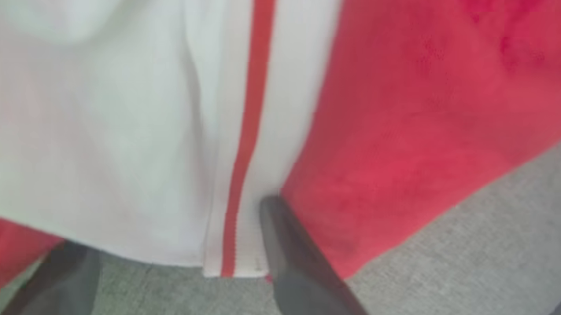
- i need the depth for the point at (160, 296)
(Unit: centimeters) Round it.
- It's roughly 9 centimeters from the lens.
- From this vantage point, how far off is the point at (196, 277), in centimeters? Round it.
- Around 9 centimeters.
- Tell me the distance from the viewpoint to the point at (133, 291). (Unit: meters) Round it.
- Estimated at 0.09 meters.
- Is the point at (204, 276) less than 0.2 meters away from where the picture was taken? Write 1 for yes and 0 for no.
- 1
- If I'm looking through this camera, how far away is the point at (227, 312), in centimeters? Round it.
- Close to 10 centimeters.
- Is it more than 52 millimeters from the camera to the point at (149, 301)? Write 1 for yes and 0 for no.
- 1
